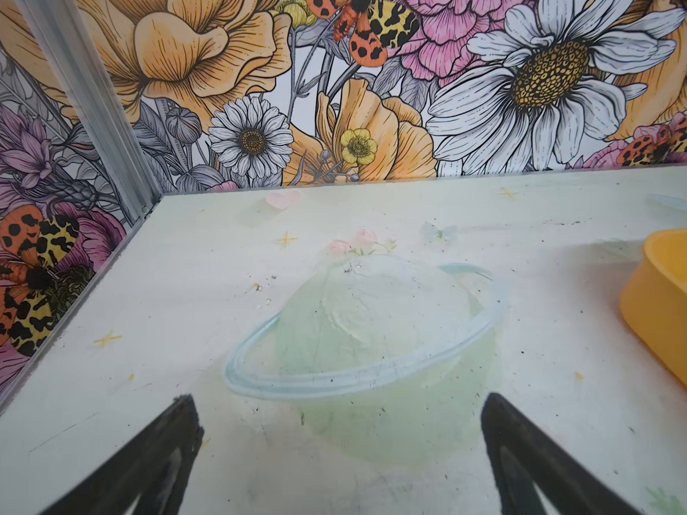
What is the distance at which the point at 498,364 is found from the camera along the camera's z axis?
0.237m

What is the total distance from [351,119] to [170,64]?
0.841 feet

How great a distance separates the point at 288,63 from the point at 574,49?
0.401 m

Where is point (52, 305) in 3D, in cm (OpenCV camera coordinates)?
(-33.1, 5.1, 32.9)

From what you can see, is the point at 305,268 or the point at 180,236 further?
the point at 180,236

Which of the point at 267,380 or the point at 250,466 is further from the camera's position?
the point at 267,380

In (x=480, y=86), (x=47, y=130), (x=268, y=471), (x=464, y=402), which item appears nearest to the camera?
(x=268, y=471)

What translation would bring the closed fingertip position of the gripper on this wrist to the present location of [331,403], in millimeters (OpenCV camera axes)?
(-8, 53, 123)

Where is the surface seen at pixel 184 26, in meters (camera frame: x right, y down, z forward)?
(-0.202, -0.276, 0.360)

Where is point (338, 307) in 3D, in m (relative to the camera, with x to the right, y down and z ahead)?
(-0.005, 0.045, 0.283)

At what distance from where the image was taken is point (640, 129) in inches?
18.72

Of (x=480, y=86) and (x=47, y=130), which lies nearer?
(x=47, y=130)

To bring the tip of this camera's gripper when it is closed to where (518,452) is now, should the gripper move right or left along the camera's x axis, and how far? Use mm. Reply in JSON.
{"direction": "right", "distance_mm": 48}

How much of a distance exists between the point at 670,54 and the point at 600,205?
0.233 meters

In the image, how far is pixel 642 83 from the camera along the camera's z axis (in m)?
0.430

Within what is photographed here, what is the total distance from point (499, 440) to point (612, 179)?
1.786ft

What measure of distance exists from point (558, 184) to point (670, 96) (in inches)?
8.62

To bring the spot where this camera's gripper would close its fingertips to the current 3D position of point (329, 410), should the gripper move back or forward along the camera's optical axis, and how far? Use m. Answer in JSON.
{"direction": "forward", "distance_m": 0.119}

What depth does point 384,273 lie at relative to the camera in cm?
31.6

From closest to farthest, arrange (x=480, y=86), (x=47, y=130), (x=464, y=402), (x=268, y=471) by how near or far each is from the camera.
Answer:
(x=268, y=471)
(x=464, y=402)
(x=47, y=130)
(x=480, y=86)

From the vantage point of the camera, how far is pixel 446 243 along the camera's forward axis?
351 mm

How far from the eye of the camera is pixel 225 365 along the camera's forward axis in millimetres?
244

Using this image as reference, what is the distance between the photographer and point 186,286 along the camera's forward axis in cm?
31.1

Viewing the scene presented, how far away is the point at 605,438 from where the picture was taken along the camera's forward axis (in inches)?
7.82

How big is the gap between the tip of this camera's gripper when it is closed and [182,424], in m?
0.048

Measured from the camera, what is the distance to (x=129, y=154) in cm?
43.1

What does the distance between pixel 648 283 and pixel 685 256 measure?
83 millimetres
